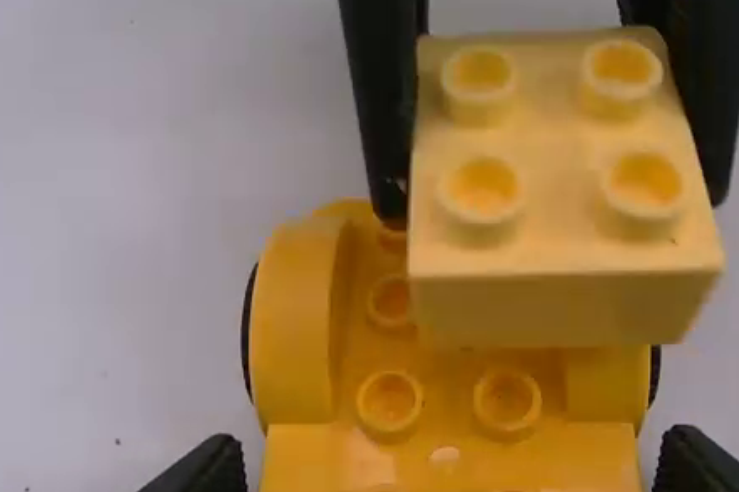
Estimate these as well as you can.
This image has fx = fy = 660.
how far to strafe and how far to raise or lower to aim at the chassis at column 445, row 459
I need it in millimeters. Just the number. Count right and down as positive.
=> [-1, -6]
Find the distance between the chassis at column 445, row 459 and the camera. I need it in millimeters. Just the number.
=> 89
